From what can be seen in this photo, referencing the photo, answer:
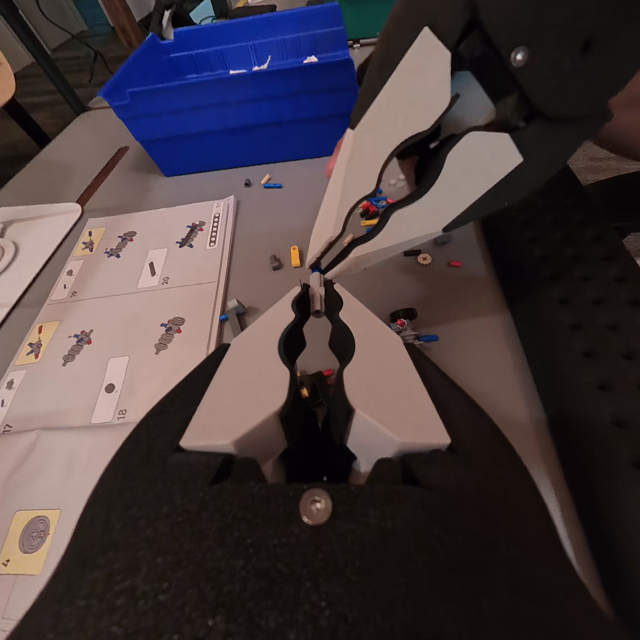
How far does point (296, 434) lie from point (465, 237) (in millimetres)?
243

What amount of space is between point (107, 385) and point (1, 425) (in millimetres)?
83

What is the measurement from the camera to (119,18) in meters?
2.888

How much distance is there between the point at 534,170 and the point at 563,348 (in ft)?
0.428

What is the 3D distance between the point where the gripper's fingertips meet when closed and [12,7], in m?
0.735

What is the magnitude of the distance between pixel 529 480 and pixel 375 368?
1.71 inches

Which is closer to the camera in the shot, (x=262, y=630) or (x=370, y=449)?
(x=262, y=630)

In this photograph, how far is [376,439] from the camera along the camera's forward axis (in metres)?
0.066

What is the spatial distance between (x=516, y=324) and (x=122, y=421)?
1.036 ft

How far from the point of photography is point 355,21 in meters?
0.627

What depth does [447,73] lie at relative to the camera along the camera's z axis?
0.337ft

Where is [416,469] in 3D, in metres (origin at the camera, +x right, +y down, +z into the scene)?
(0.021, 0.033, 0.060)

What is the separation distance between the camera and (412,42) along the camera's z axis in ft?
0.328

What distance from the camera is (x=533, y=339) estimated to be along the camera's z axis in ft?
0.644

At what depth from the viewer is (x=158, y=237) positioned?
313mm

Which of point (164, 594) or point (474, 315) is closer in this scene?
point (164, 594)

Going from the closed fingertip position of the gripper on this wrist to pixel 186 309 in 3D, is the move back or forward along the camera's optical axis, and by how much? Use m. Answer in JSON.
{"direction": "forward", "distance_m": 0.103}

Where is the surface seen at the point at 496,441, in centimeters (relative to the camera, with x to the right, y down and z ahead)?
(4.3, 2.9, 6.5)

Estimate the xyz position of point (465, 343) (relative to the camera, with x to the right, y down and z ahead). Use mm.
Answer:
(115, 18, 213)

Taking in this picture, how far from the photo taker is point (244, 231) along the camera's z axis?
30.9 centimetres

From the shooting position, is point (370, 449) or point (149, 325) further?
point (149, 325)

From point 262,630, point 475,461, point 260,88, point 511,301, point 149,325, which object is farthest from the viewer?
point 260,88

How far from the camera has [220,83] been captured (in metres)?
0.287

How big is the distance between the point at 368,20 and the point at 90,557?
0.947 m

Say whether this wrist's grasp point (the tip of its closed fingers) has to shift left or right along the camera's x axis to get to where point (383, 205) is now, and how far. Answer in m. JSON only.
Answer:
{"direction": "right", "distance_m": 0.071}

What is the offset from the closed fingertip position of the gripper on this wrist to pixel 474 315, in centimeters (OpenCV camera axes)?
(12.9, 1.1, 7.2)

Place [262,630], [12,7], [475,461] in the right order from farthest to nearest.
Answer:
[12,7]
[475,461]
[262,630]
